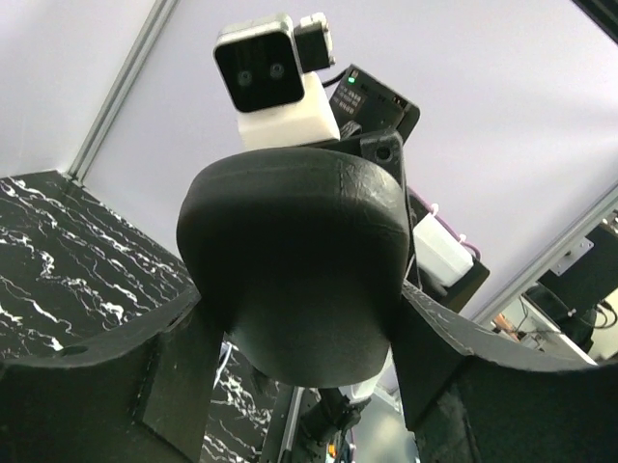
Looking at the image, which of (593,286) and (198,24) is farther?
(593,286)

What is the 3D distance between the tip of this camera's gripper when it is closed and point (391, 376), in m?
0.984

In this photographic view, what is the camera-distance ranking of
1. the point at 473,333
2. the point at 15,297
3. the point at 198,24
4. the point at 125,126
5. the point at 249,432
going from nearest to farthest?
the point at 473,333
the point at 15,297
the point at 249,432
the point at 198,24
the point at 125,126

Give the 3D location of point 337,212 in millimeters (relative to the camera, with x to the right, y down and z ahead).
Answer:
(6, -5, 88)

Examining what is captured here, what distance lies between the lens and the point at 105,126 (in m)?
0.902

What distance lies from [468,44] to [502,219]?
39.3 cm

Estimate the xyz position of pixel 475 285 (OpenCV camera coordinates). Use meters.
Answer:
(0.219, 0.066, 0.497)

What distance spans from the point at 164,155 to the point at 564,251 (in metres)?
0.980

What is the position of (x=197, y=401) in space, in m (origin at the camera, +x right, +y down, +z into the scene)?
(-0.033, 0.049, 0.109)

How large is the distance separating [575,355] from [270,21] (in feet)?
3.776

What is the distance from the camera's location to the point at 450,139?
0.834 meters

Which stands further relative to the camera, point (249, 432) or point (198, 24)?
point (198, 24)

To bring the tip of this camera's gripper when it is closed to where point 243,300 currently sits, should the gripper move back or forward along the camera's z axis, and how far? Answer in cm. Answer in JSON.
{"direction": "back", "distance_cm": 4.1}

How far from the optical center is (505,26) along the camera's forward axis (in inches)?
29.73

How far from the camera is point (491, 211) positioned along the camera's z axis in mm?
875

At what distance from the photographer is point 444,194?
0.872m

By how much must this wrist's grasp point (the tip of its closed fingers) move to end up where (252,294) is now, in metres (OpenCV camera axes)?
(-0.014, -0.003, -0.044)

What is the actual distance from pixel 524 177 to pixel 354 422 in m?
0.641

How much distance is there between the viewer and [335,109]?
0.278m

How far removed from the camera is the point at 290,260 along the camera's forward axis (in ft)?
0.314

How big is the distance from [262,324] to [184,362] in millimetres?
26

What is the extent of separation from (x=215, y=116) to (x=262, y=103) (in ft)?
2.374

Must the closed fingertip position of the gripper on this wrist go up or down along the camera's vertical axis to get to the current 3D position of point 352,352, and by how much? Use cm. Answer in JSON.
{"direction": "down", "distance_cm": 2.0}

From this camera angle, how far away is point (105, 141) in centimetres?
92.6

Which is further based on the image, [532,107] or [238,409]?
[532,107]

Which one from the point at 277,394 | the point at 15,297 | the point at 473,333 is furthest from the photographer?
the point at 277,394

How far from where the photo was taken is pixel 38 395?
0.049m
